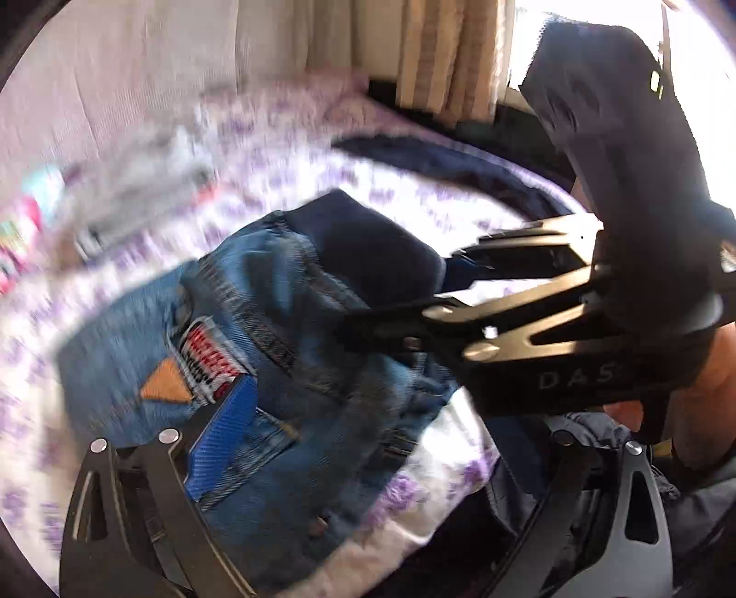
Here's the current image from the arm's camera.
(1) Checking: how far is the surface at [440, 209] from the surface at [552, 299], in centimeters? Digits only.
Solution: 32.3
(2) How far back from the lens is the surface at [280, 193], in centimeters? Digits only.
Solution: 37.9
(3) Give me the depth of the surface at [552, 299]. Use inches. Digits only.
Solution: 3.0
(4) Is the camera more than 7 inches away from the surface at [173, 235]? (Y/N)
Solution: Y
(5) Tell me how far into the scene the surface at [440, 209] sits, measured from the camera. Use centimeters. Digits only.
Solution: 37.0
